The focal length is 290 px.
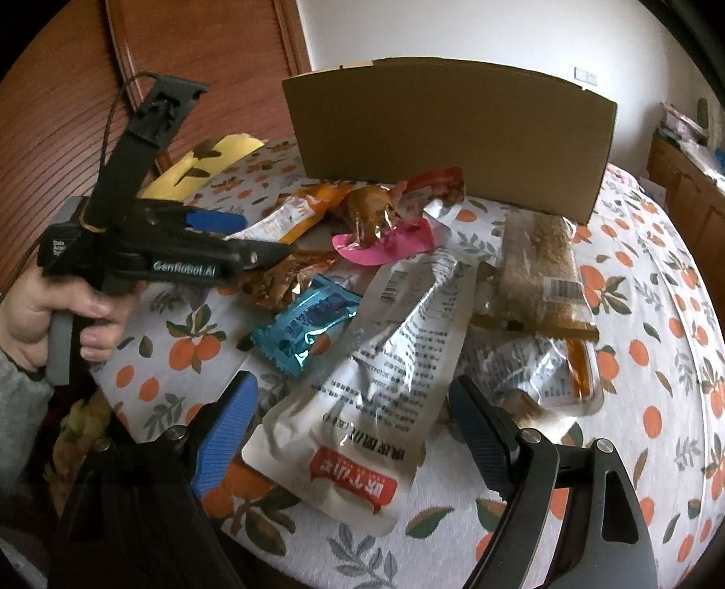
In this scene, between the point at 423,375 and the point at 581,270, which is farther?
the point at 581,270

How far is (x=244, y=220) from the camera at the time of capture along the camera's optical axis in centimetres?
23.5

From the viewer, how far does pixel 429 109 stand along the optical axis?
19.5cm

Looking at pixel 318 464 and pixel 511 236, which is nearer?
pixel 318 464

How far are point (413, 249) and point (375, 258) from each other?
0.025 m

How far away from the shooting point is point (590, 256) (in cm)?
17.7

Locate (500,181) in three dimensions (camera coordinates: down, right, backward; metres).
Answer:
(-0.100, 0.123, -0.218)

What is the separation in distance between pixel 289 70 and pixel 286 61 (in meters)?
0.046

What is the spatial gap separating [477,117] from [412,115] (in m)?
0.055

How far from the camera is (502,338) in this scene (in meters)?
0.124

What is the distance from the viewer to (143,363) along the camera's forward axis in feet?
0.517

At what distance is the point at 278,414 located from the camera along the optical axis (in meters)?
0.122

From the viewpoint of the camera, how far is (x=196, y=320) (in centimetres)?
18.0

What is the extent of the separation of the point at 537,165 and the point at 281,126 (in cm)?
106.7

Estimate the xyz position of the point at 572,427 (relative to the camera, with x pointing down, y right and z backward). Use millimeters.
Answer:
(66, 106, -102)

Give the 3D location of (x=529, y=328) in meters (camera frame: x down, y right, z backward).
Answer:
(0.016, 0.078, -0.116)

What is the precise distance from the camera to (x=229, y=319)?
0.584 feet

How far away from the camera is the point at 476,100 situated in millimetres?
172

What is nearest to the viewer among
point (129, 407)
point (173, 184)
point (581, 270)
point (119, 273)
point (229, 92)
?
point (119, 273)

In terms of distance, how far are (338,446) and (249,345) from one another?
8.7cm

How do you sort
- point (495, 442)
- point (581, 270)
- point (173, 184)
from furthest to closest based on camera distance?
point (173, 184), point (581, 270), point (495, 442)

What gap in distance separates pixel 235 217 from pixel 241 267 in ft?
0.334
